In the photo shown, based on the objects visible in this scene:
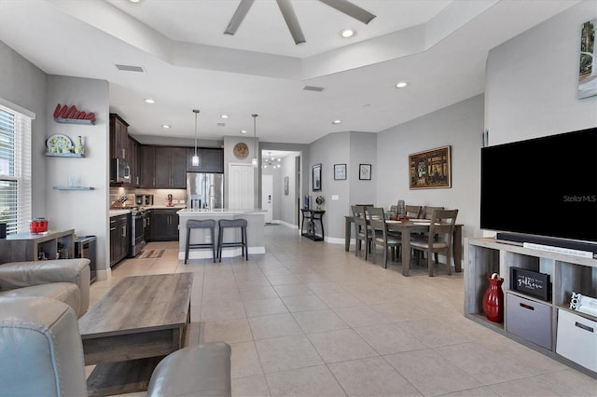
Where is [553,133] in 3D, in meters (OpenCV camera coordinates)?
(2.16, -0.55, 2.51)

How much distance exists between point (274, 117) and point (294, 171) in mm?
4563

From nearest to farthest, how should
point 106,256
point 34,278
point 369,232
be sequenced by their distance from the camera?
point 34,278 → point 106,256 → point 369,232

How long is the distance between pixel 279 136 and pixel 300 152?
135cm

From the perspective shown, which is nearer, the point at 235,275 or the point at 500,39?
the point at 500,39

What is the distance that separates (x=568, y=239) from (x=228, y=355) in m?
2.44

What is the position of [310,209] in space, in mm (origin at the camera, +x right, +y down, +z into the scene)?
(328, 302, 8320)

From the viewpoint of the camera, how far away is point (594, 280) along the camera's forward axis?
2180 mm

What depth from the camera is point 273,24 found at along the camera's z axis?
10.2ft

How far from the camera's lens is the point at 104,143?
3.94 meters

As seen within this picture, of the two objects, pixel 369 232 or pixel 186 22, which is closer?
pixel 186 22

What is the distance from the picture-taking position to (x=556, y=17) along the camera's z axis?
250cm

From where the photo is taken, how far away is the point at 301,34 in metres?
2.91

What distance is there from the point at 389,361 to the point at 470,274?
51.4 inches

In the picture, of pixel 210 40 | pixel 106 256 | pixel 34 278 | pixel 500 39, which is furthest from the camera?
pixel 106 256

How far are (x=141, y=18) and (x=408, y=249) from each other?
169 inches

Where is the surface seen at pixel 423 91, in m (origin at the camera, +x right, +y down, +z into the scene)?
(1.82, -1.56, 4.32)

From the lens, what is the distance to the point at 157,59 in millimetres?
3291

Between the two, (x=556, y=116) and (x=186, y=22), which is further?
(x=186, y=22)

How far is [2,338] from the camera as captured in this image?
0.54 meters

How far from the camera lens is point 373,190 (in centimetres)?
721

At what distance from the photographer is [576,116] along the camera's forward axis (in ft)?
7.71

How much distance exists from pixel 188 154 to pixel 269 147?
219 cm
